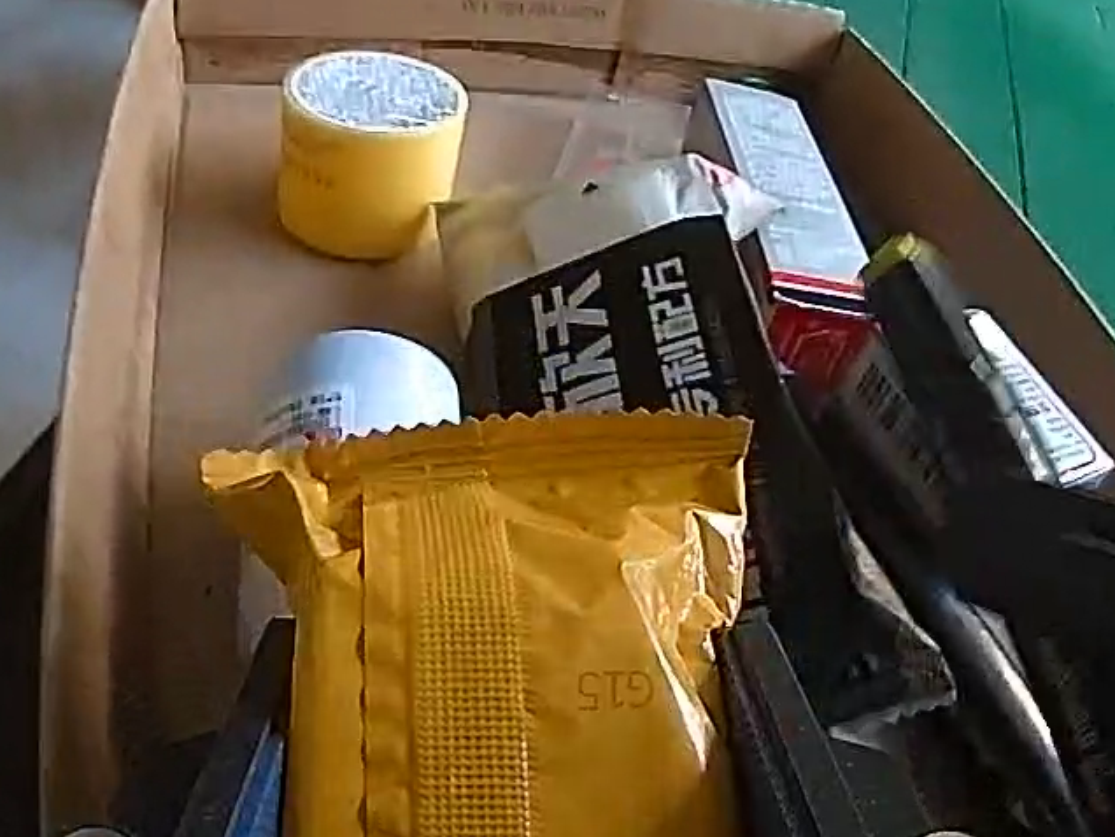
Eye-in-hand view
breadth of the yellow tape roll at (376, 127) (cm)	4
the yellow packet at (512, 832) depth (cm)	10
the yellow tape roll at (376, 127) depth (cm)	22
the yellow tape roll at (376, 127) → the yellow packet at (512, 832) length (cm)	16
